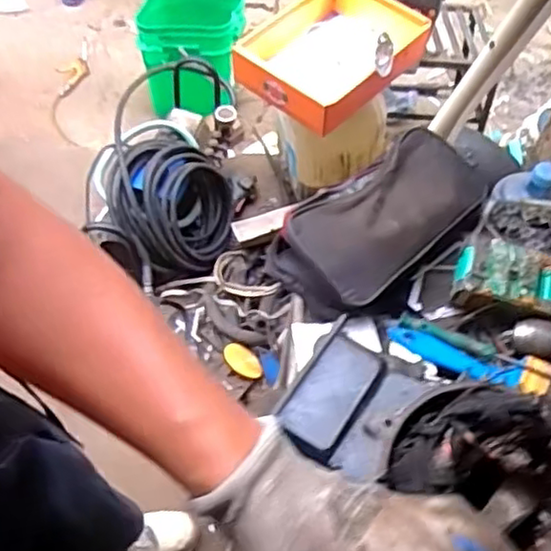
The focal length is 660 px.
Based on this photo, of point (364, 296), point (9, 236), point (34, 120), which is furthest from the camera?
point (34, 120)

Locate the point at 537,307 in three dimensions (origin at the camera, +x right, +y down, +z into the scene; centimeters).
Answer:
(24.5, 3.0, 62.0)

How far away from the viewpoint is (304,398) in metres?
0.394

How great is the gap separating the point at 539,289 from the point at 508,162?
1057mm

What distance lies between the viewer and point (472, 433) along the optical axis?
1.202 ft

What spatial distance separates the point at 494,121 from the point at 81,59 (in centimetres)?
140.9

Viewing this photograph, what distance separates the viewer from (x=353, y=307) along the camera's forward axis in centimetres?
60.2

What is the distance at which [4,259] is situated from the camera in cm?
30.6

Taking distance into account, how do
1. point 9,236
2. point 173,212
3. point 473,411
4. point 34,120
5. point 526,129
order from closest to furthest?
1. point 9,236
2. point 473,411
3. point 173,212
4. point 526,129
5. point 34,120

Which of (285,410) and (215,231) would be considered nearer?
(285,410)

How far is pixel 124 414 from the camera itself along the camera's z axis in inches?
12.69

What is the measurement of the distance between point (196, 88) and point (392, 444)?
165.8 cm

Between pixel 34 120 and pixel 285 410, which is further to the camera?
pixel 34 120

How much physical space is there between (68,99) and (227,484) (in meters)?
2.083

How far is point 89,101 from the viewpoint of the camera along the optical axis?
215.8 centimetres

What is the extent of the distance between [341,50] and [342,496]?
1333 millimetres

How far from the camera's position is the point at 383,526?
0.283 m

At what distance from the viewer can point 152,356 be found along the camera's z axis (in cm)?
33.1

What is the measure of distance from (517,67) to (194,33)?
3.831 ft

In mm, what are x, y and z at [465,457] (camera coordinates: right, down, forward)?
(107, 103, 370)

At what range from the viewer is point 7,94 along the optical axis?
2.191 meters

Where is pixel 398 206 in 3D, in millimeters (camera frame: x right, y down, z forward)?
(124, -69, 666)

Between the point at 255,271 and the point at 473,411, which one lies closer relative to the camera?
the point at 473,411
